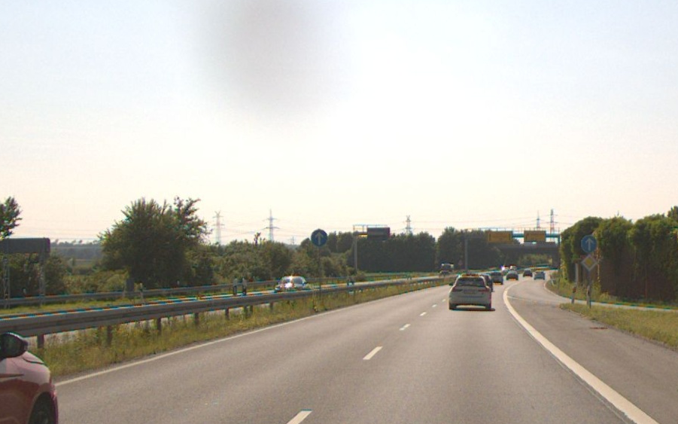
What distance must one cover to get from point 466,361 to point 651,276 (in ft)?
181

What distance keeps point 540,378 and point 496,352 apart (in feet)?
20.5

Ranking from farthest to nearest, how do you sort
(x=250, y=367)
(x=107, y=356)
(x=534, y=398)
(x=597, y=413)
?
1. (x=107, y=356)
2. (x=250, y=367)
3. (x=534, y=398)
4. (x=597, y=413)

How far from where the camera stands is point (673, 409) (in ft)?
44.6

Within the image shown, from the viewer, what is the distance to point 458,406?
1395 cm

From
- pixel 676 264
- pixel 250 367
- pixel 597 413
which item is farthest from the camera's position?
pixel 676 264

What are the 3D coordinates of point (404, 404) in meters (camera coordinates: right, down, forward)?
(0.76, 2.13, 14.07)

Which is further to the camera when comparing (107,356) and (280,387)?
(107,356)

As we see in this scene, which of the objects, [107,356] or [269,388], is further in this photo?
[107,356]

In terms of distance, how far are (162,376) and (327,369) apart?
2.63 m

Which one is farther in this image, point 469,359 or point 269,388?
point 469,359

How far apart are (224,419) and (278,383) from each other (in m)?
3.93

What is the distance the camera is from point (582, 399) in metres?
14.6

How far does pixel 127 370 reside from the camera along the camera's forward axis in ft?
61.1

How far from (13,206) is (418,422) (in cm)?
6978

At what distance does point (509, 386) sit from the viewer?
16.3 meters

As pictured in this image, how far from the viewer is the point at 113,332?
2531 cm

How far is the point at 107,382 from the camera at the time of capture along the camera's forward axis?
16.8m

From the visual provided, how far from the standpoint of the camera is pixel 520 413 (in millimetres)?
13219

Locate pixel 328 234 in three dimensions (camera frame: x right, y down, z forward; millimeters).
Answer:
(-442, 976, 54395)

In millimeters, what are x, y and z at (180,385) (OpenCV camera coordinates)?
(-2079, 2191, 16367)

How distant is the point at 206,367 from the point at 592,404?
24.0 ft

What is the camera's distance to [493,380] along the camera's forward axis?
56.9 feet
